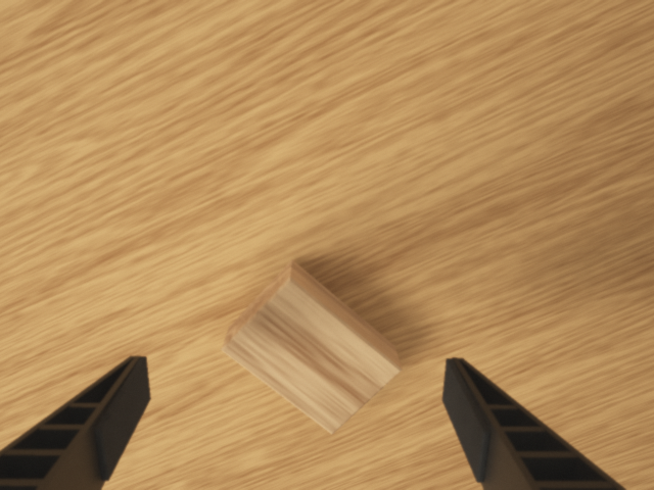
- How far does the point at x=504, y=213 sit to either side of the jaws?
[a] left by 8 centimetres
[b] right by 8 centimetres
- [b]
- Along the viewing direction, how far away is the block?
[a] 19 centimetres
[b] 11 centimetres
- [a]
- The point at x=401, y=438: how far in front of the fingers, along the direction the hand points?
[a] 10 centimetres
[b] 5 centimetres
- [b]
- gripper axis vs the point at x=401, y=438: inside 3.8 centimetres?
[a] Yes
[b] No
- [b]
